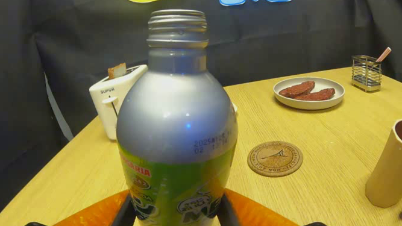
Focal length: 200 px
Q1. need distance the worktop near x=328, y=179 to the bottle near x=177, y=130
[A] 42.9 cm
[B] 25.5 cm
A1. B

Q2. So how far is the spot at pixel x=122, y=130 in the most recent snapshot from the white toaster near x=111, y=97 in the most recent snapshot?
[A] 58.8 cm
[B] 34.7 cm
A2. B

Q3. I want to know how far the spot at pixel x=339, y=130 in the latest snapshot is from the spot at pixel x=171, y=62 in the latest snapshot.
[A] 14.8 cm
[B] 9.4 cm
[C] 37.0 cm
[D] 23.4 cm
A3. C

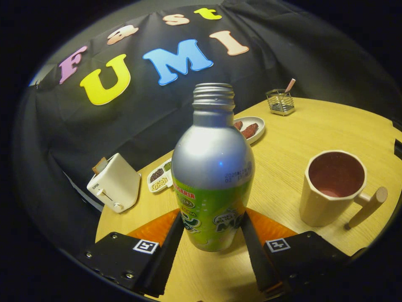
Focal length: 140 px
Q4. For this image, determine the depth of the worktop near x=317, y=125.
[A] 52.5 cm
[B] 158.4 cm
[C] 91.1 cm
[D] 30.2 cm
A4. D

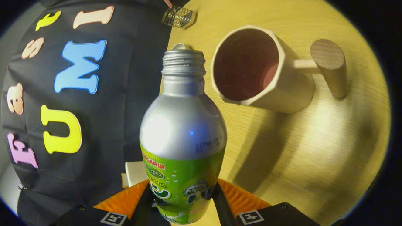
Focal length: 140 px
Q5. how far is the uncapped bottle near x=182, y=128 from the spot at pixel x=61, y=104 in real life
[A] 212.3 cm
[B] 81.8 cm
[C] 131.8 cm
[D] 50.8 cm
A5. B

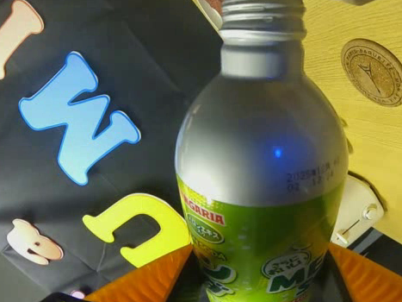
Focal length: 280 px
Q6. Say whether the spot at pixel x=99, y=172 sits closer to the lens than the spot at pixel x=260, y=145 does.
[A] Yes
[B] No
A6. B

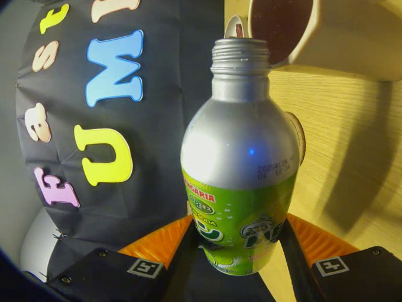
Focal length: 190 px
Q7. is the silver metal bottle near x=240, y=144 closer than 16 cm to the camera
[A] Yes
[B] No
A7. A

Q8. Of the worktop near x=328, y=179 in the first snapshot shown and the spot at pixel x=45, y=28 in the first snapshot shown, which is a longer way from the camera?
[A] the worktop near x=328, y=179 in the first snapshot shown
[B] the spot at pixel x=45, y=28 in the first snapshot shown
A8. B

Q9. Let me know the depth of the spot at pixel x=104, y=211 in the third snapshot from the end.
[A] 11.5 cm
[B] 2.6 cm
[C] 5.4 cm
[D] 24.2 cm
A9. C

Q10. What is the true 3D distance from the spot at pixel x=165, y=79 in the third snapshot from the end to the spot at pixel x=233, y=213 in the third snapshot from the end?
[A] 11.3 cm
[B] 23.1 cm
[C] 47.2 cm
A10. A

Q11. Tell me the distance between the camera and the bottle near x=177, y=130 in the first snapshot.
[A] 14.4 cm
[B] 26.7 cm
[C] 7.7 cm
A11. C

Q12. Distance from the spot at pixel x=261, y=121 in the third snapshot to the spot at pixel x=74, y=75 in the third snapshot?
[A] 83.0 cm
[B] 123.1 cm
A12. A

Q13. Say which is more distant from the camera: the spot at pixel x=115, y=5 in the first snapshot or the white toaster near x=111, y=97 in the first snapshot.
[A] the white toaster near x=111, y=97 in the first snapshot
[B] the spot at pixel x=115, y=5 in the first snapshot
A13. B

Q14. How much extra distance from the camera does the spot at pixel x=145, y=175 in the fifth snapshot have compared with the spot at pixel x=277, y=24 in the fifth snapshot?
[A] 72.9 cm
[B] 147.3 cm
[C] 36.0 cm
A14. A

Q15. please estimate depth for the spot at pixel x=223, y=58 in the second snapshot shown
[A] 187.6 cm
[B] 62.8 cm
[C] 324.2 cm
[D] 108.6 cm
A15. B

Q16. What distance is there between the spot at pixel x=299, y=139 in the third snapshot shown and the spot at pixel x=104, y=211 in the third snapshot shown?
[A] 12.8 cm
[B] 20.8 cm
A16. B

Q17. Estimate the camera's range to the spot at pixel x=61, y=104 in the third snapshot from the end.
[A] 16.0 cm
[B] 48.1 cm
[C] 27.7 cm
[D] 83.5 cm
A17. B

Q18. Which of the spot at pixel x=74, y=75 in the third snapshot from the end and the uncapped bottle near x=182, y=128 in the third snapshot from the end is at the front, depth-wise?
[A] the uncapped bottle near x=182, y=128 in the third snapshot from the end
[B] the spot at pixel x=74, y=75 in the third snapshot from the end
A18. A

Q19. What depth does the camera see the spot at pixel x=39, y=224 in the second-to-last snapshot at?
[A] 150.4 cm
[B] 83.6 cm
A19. B

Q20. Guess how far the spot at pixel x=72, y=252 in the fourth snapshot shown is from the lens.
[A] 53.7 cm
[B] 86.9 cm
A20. B

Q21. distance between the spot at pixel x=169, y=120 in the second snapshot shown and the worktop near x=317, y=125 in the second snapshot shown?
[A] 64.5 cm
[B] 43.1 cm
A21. A

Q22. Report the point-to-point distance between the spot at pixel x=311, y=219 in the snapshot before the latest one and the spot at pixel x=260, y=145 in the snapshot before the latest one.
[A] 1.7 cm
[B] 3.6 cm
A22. B

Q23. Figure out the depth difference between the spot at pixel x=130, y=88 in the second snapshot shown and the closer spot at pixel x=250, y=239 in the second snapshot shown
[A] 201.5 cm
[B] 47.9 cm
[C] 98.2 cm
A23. B

